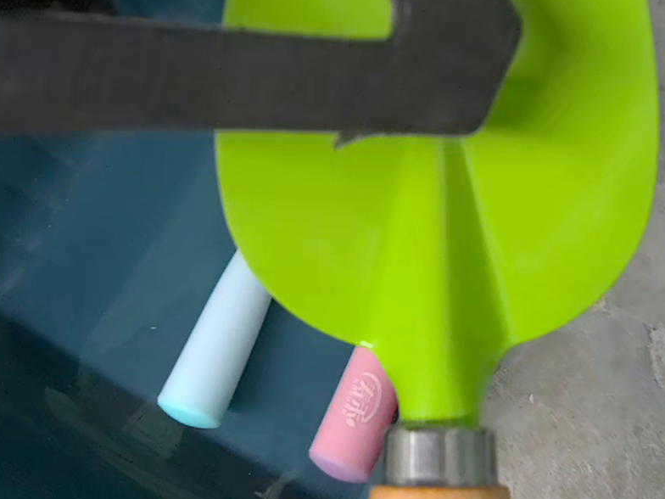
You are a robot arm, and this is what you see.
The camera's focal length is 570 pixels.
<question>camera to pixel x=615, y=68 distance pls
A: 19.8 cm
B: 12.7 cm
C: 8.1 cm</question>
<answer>C: 8.1 cm</answer>
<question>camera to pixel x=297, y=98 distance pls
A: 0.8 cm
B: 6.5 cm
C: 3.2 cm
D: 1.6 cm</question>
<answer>B: 6.5 cm</answer>
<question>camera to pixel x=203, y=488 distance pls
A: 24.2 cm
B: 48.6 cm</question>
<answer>A: 24.2 cm</answer>
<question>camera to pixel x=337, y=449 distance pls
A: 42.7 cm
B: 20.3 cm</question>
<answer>B: 20.3 cm</answer>
